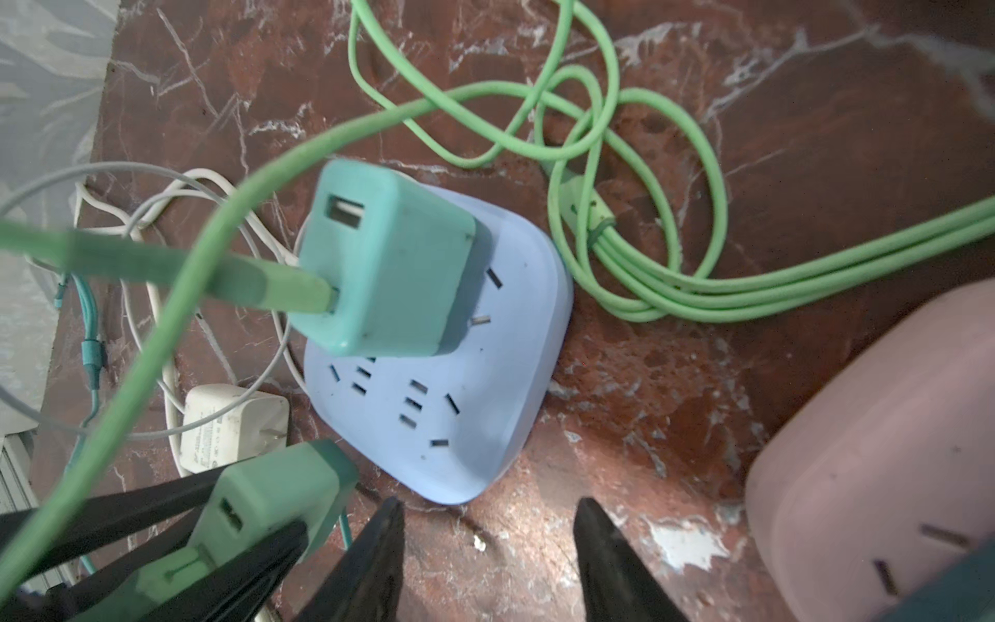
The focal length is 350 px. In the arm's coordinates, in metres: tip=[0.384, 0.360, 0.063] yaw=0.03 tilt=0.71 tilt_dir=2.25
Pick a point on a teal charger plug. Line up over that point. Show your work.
Teal charger plug: pixel (399, 249)
Where the gripper would land: (539, 458)
Offset right in the image ≈ -0.005 m
Offset up in the image ≈ 0.061 m
Image right, in the arm's axes = (cos(yaw), sin(yaw)) = (cos(0.03), sin(0.03)) = (1.000, 0.030)
Image up, in the arm's axes = (-sin(yaw), cos(yaw)) = (-0.030, 1.000)
Move = offset right × image right + offset up × image up = -0.005 × (1.000, 0.030) + 0.061 × (-0.030, 1.000) = (-0.007, 0.061) m
Goal = tip + move = (0.384, 0.360) + (-0.007, 0.061) = (0.377, 0.421) m
Distance to move = √((-0.007)² + 0.061²) = 0.061 m
Lined up before moving (within 0.02 m)? 0.061 ≥ 0.02, so no
